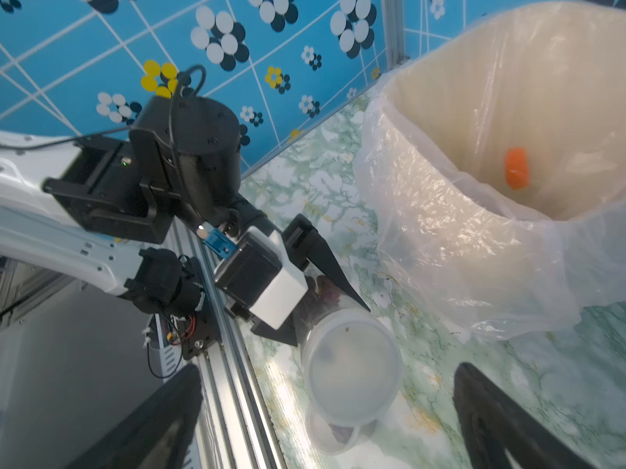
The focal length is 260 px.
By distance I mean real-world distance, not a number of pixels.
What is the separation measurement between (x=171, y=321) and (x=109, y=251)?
161 millimetres

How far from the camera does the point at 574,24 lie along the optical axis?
230mm

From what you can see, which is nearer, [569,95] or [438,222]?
[438,222]

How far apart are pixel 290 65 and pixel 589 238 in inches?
26.54

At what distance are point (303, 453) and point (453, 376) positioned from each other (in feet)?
0.709

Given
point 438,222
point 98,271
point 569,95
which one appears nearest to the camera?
point 438,222

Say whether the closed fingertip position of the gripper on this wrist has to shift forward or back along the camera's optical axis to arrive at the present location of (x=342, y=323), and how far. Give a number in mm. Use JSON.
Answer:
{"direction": "forward", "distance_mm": 39}

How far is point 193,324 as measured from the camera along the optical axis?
1.559ft

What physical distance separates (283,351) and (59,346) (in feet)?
1.654

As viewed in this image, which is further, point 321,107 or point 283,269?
point 321,107

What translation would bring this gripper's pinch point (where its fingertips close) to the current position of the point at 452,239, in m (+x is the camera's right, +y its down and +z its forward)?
(0.090, -0.046, 0.077)

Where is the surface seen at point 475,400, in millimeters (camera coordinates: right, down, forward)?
(50, 48, 80)

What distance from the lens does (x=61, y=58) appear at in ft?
1.516

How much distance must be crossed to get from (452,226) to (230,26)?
0.606m

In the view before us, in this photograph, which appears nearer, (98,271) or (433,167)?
(433,167)

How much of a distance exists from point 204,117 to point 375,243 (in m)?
0.348

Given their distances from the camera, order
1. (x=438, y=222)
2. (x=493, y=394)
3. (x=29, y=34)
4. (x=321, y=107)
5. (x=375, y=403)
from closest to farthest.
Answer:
(x=493, y=394)
(x=375, y=403)
(x=438, y=222)
(x=29, y=34)
(x=321, y=107)

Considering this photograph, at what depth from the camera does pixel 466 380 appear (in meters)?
0.086

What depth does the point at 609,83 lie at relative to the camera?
0.221m

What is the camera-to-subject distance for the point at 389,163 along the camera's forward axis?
216 millimetres

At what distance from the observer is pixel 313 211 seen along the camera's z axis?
54.3cm

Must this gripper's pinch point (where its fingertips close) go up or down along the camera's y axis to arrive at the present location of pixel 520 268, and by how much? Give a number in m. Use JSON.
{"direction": "up", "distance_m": 0.030}

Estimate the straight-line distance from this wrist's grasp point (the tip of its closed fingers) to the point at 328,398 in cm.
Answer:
4.7

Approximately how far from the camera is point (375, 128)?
23.7 cm

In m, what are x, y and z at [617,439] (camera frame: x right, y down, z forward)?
(0.323, 0.204, 0.270)

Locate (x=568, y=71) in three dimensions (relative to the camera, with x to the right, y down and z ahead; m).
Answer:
(0.252, -0.150, 0.246)

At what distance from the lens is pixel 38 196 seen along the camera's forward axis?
8.49 inches
